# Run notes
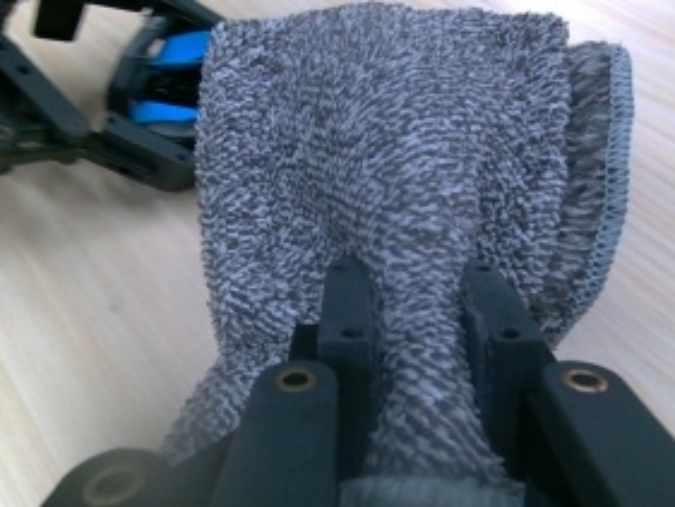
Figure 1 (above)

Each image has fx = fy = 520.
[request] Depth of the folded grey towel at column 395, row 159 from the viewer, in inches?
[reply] 4.4 in
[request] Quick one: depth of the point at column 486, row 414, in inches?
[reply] 3.1 in
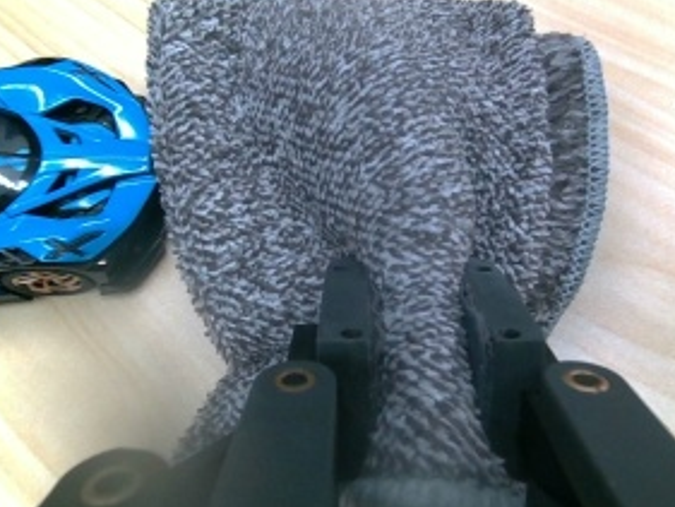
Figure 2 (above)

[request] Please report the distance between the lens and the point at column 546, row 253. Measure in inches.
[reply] 4.5 in
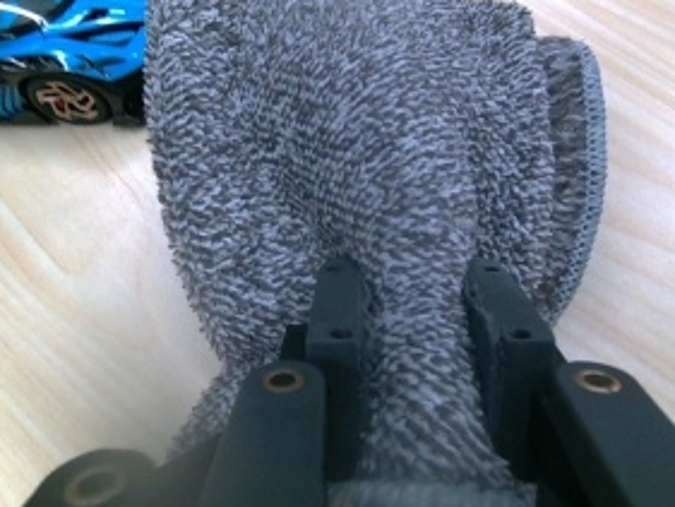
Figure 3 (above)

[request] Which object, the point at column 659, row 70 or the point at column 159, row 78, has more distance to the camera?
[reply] the point at column 659, row 70
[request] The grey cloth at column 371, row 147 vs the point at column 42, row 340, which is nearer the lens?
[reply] the grey cloth at column 371, row 147
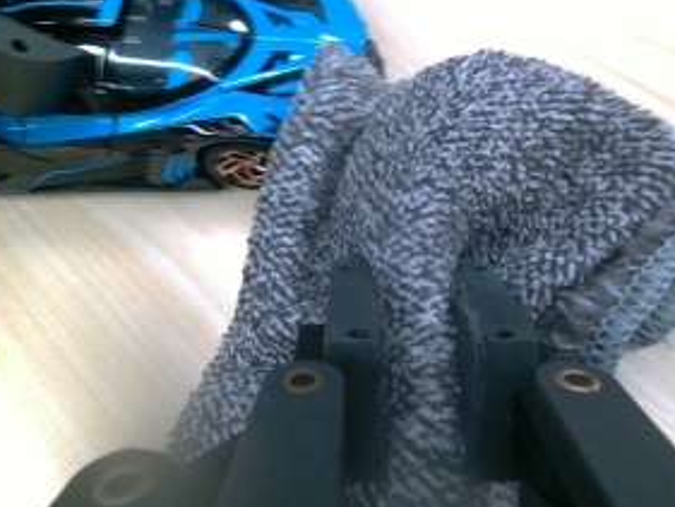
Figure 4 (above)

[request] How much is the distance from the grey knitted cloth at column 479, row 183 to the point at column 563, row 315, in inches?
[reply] 1.0 in
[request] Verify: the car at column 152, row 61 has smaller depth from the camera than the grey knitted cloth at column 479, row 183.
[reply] no
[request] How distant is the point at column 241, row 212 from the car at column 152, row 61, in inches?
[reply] 1.7 in
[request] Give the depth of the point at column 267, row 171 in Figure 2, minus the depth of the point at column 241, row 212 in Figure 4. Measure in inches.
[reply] -1.3 in
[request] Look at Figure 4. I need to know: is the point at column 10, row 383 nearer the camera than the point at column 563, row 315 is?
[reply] no
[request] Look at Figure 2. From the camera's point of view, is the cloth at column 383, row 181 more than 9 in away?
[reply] no
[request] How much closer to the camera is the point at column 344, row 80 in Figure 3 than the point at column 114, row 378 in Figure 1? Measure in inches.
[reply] 3.2 in
